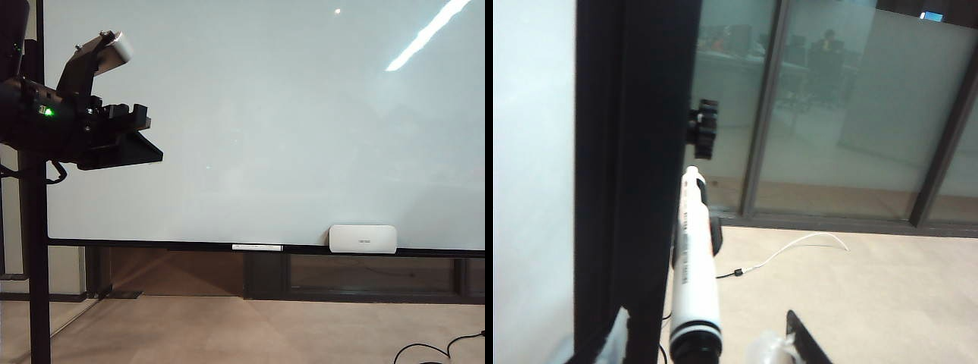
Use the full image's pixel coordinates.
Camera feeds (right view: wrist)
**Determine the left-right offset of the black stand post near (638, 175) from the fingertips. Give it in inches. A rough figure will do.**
left by 1

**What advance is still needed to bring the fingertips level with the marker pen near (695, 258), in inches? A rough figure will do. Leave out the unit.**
1

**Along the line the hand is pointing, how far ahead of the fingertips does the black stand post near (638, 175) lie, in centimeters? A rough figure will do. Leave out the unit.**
4

